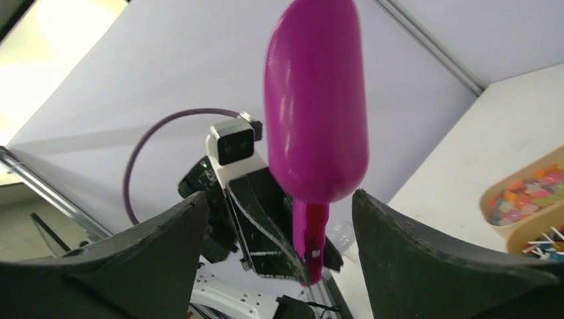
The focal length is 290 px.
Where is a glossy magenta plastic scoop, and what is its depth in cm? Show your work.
Location: (314, 76)
Opposite edges: (268, 144), (367, 137)
Apparent span = sqrt((367 - 268)^2 + (144 - 137)^2) = 99 px
Physical span: about 5.0 cm
Depth = focal length * physical span / apparent span = 290 * 5.0 / 99 = 14.6 cm
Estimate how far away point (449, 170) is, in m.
0.680
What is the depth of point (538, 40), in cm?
61.2
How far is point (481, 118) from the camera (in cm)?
72.4
